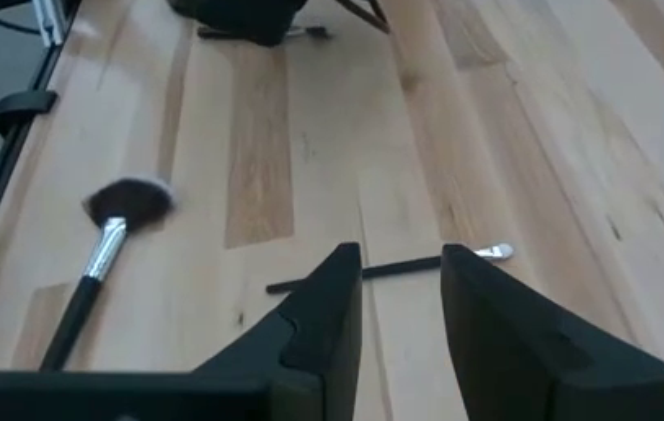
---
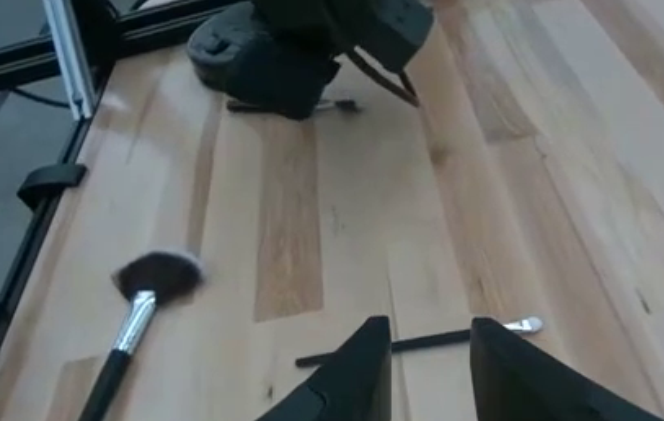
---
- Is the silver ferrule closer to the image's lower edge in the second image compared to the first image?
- Yes.
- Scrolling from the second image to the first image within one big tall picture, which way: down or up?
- Down.
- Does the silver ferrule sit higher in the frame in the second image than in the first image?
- No.
